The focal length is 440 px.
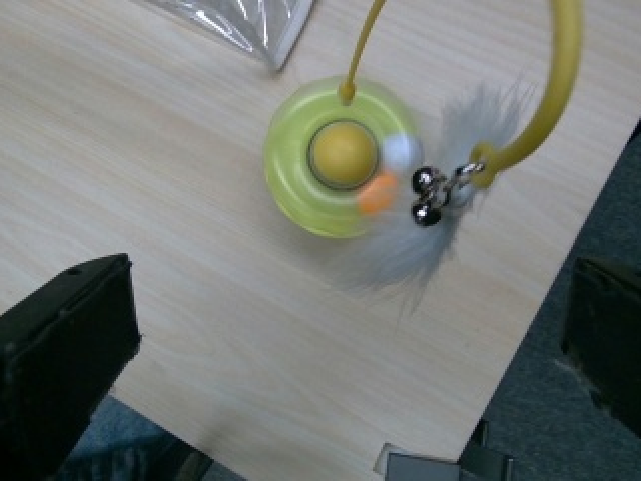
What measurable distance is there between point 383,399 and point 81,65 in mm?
308

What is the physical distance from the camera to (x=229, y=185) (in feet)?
0.95

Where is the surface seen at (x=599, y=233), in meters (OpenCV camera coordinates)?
(0.576, -0.014, 0.910)

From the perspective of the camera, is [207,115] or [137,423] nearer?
[207,115]

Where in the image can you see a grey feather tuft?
(403, 249)

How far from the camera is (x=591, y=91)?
27.6cm

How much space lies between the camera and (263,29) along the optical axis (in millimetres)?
292

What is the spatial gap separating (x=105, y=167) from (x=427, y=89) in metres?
0.22

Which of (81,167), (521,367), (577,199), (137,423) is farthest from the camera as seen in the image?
(521,367)

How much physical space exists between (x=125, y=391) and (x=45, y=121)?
19.8 centimetres

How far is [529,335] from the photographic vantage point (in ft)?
3.09

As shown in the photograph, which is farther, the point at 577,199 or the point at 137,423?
the point at 137,423

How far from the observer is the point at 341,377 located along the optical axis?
10.94 inches

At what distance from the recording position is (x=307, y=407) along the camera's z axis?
0.28 m

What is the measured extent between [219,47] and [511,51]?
0.19 meters

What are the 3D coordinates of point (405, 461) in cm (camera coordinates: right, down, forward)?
(5.2, 13.7, 27.0)

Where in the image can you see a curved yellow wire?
(555, 81)

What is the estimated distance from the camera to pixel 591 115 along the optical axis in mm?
276

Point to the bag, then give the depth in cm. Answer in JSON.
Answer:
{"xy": [255, 25], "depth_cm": 29.3}

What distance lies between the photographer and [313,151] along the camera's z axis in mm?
229
